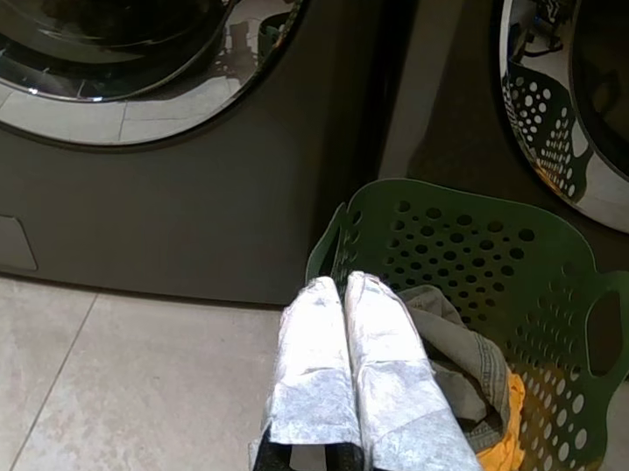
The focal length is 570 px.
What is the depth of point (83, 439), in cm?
77.7
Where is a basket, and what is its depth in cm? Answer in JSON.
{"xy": [420, 234], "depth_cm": 73.6}
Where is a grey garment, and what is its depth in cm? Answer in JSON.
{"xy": [470, 374], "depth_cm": 65.4}
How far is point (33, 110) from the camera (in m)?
0.67
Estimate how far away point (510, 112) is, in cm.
59.2
